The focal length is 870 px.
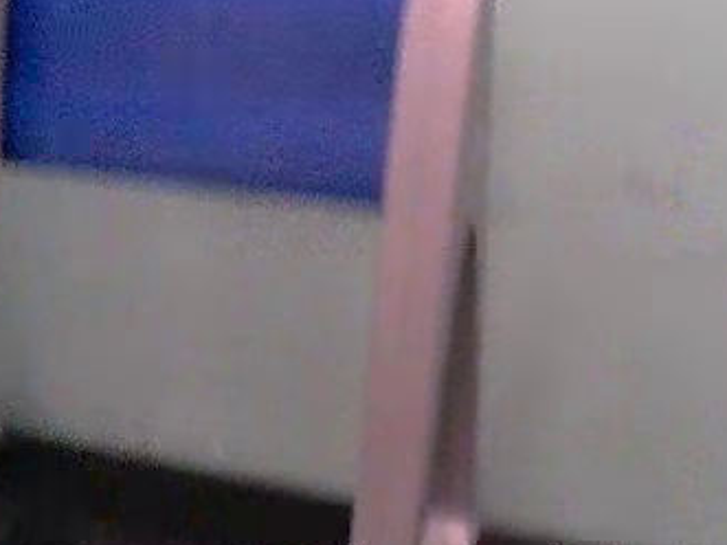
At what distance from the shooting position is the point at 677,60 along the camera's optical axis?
1.128ft

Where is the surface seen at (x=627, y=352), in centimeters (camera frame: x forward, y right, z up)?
(39.0, 11.9, -3.7)

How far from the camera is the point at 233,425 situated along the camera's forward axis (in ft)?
1.539

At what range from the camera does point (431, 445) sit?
267mm

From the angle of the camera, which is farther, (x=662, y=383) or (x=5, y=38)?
(x=662, y=383)

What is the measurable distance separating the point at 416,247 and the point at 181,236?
8.41 inches

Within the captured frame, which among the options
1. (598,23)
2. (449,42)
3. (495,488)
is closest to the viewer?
(449,42)

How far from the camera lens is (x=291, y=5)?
0.262 m

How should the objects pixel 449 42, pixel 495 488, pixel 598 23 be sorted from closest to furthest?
pixel 449 42 → pixel 598 23 → pixel 495 488

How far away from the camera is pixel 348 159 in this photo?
262mm

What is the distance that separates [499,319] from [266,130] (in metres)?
0.174

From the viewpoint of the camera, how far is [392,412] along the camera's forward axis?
262mm

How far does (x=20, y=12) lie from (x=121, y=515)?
25.7 centimetres

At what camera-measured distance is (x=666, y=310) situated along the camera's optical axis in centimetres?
37.8

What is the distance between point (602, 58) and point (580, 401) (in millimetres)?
154

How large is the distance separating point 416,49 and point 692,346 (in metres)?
0.209

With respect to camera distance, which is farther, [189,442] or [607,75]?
[189,442]

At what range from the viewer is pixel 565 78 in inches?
14.08

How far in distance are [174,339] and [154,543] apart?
107mm

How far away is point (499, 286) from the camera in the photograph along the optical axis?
0.396 m

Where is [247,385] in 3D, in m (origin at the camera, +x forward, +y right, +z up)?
(0.458, -0.062, -0.061)

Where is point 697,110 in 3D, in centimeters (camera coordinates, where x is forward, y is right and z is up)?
(34.8, 13.2, 6.3)

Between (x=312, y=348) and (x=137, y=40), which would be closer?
(x=137, y=40)
